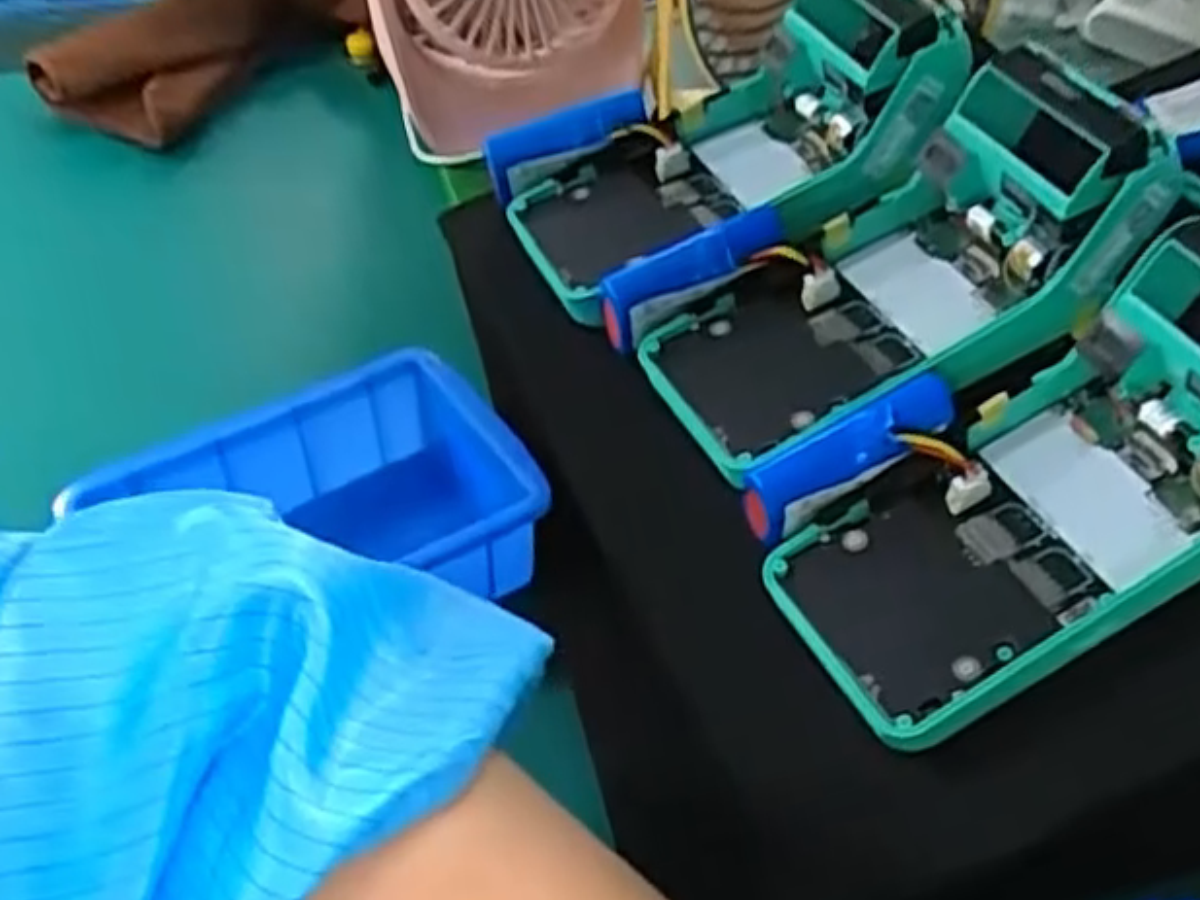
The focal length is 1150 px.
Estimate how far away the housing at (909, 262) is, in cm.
38.6
